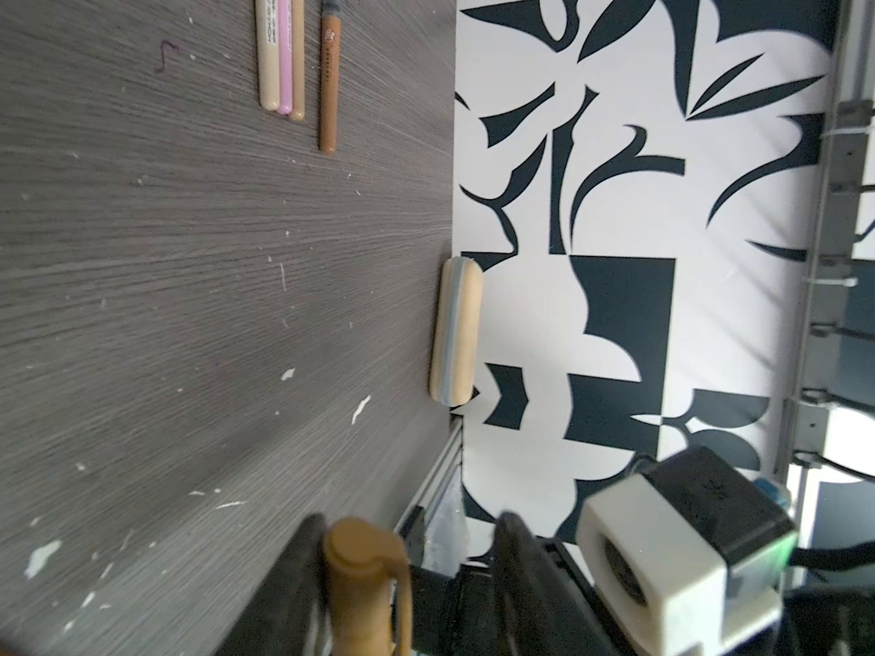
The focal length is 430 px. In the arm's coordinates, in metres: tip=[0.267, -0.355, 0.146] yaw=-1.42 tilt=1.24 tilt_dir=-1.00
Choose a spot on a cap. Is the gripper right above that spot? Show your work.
Cap: pixel (362, 591)
Where the gripper would land: (24, 453)
Offset right in the picture ~ -0.013 m, ignoring height (the point only appears right of the landing spot because of the viewpoint)
Offset up in the picture ~ -0.001 m
Picture right, in the arm's axes = (cos(yaw), sin(yaw)) = (cos(-1.42), sin(-1.42)) = (0.150, -0.989)
Picture up, in the arm's axes = (-sin(yaw), cos(yaw)) = (0.989, 0.150)
Move = offset right * picture right + offset up * picture up = -0.013 * (0.150, -0.989) + (-0.001) * (0.989, 0.150) = (-0.003, 0.013) m
New position = tip + move = (0.267, -0.355) + (-0.003, 0.013) = (0.264, -0.342) m
Distance to move = sqrt((-0.003)**2 + 0.013**2) = 0.013 m
Lined up (within 0.02 m)? 0.013 < 0.02, so yes
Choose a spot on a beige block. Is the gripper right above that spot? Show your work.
Beige block: pixel (457, 327)
Where the gripper would land: (24, 453)
Offset right in the picture ~ 0.430 m
Offset up in the picture ~ -0.017 m, ignoring height (the point only appears above the landing spot because of the viewpoint)
Picture right, in the arm's axes = (cos(yaw), sin(yaw)) = (cos(-1.42), sin(-1.42)) = (0.150, -0.989)
Picture up, in the arm's axes = (-sin(yaw), cos(yaw)) = (0.989, 0.150)
Move = offset right * picture right + offset up * picture up = 0.430 * (0.150, -0.989) + (-0.017) * (0.989, 0.150) = (0.048, -0.428) m
New position = tip + move = (0.267, -0.355) + (0.048, -0.428) = (0.315, -0.783) m
Distance to move = sqrt(0.048**2 + (-0.428)**2) = 0.431 m
Lined up (within 0.02 m)? 0.431 >= 0.02, so no
